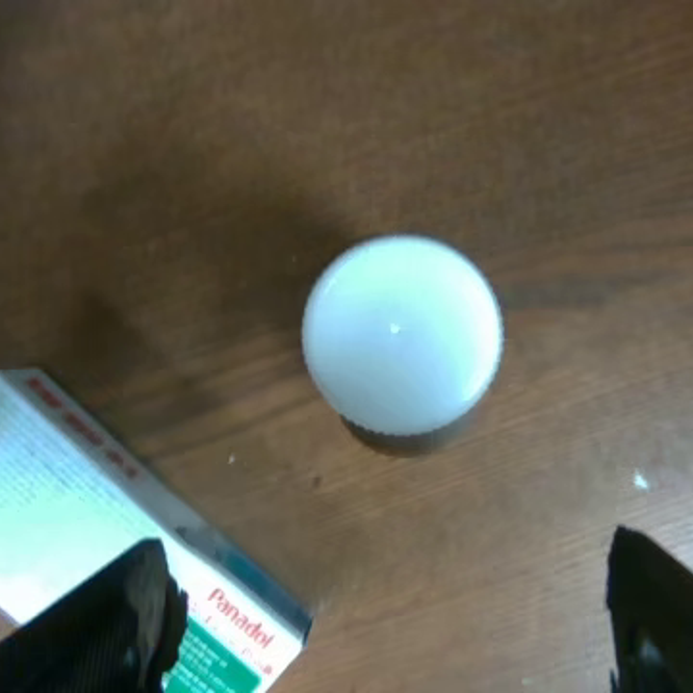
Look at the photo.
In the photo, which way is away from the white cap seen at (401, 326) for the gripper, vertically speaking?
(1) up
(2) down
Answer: 2
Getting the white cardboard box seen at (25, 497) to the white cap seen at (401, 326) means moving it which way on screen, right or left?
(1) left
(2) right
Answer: 2
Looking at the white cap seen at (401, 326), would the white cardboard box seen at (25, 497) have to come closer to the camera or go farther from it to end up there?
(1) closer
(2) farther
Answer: 1
